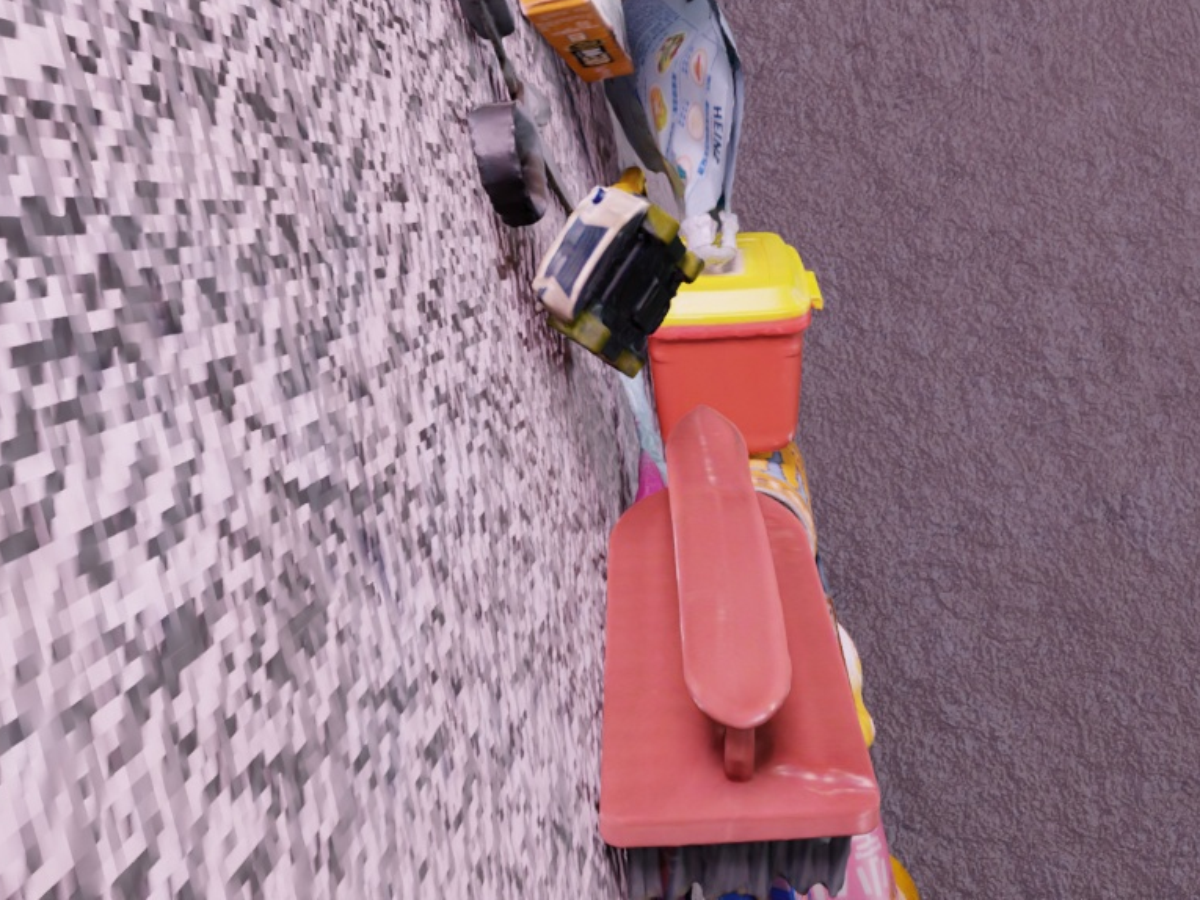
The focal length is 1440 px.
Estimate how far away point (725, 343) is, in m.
0.595
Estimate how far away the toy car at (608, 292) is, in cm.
39.9
